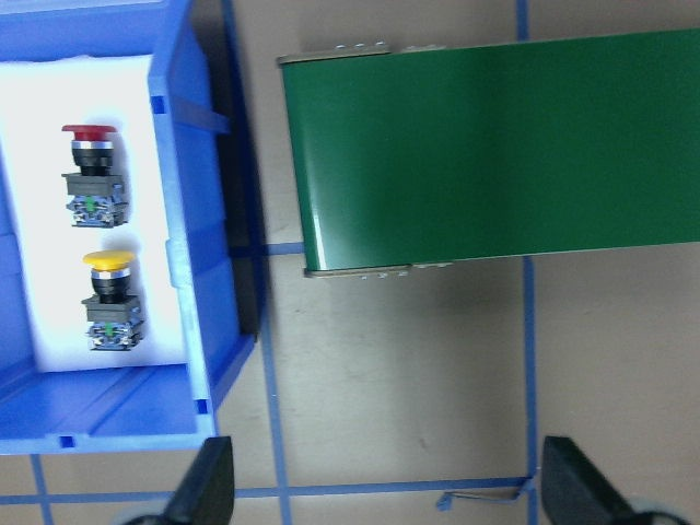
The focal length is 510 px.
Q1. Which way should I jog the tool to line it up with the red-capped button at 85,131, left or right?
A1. left

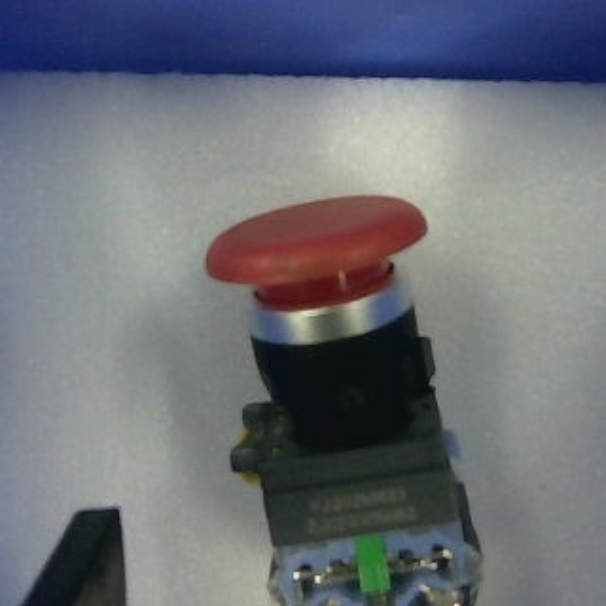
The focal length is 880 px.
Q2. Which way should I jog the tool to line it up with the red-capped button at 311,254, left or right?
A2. left

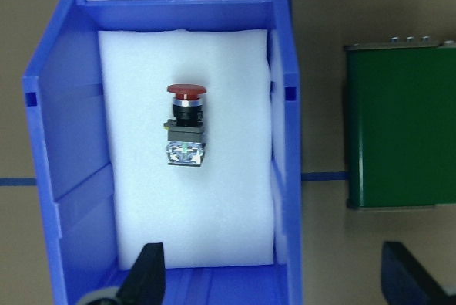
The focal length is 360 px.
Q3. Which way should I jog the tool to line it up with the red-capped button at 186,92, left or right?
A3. left

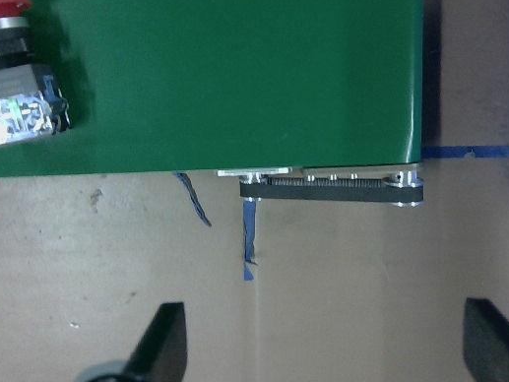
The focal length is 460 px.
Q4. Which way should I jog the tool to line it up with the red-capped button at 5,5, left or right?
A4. left

